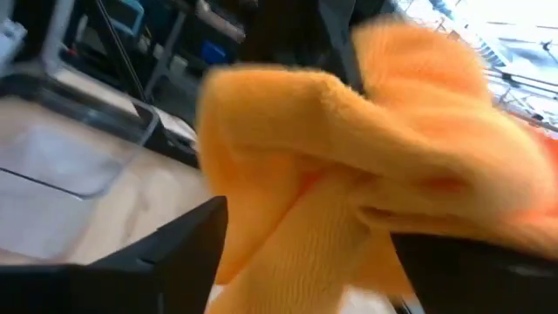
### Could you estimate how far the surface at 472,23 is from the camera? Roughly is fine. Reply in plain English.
The estimated depth of the surface at 472,23 from the camera is 140 in.

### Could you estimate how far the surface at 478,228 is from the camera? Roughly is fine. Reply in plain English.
The estimated depth of the surface at 478,228 from the camera is 3 in.

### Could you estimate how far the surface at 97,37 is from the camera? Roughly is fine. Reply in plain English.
The estimated depth of the surface at 97,37 from the camera is 17 in.

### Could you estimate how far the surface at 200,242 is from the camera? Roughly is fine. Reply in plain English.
The estimated depth of the surface at 200,242 from the camera is 3 in.

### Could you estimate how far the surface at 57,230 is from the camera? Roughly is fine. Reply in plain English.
The estimated depth of the surface at 57,230 from the camera is 12 in.

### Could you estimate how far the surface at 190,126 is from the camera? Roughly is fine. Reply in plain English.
The estimated depth of the surface at 190,126 from the camera is 26 in.

